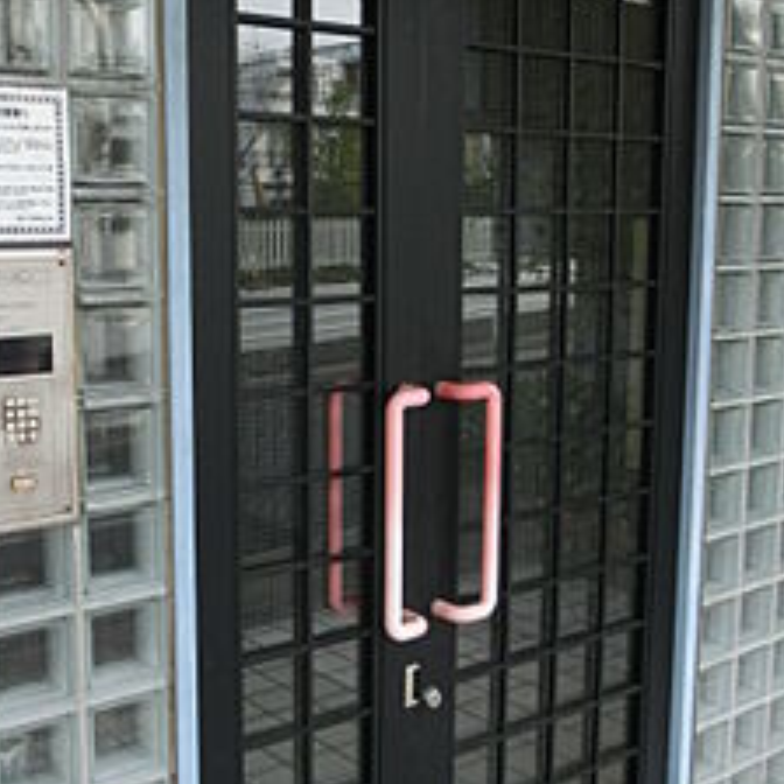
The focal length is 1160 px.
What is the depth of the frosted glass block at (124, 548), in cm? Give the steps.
Opposite edges: (120, 510), (120, 589)
Real span ≈ 12.4 cm
Span in pixels = 589 - 510 = 79 px
Distance = focal length × real span / span in pixels = 1160 × 12.4 / 79 = 182.1 cm
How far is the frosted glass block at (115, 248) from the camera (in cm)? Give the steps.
Opposite edges: (115, 204), (115, 292)
Real span ≈ 13.4 cm
Span in pixels = 292 - 204 = 88 px
Distance = focal length × real span / span in pixels = 1160 × 13.4 / 88 = 176.6 cm
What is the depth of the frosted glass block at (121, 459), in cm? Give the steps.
Opposite edges: (121, 406), (121, 495)
Real span ≈ 13.9 cm
Span in pixels = 495 - 406 = 89 px
Distance = focal length × real span / span in pixels = 1160 × 13.9 / 89 = 181.2 cm
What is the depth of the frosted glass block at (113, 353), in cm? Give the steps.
Opposite edges: (117, 308), (117, 386)
Real span ≈ 12.1 cm
Span in pixels = 386 - 308 = 78 px
Distance = focal length × real span / span in pixels = 1160 × 12.1 / 78 = 179.9 cm
